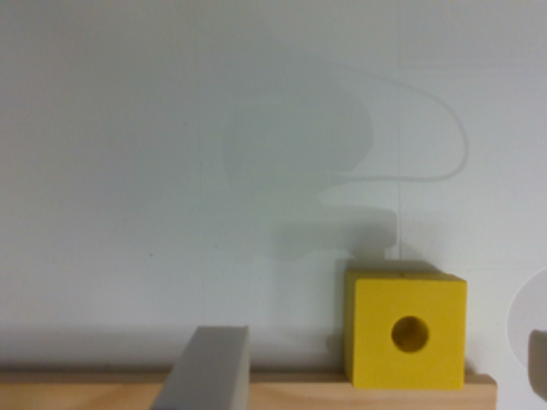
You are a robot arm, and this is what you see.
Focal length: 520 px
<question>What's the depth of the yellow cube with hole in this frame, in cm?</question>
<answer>25.8</answer>
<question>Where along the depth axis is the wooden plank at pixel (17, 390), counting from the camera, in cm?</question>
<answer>24.0</answer>
